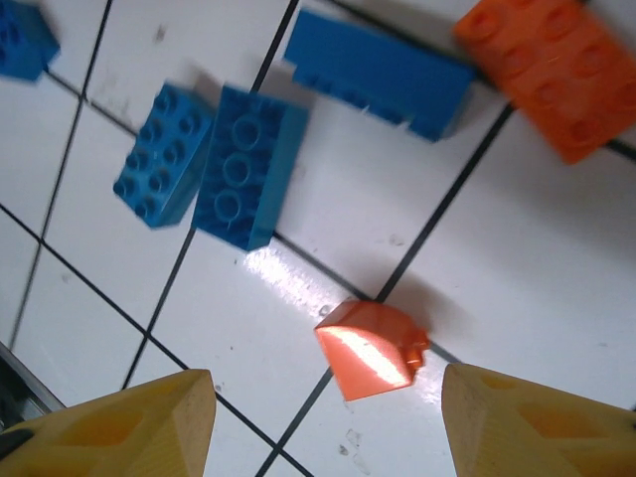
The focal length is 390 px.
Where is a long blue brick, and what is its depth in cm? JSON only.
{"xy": [259, 129], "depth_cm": 15.7}
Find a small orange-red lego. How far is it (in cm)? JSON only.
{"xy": [547, 52], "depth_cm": 12.8}
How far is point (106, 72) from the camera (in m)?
0.211
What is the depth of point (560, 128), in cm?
13.0
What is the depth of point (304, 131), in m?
0.174
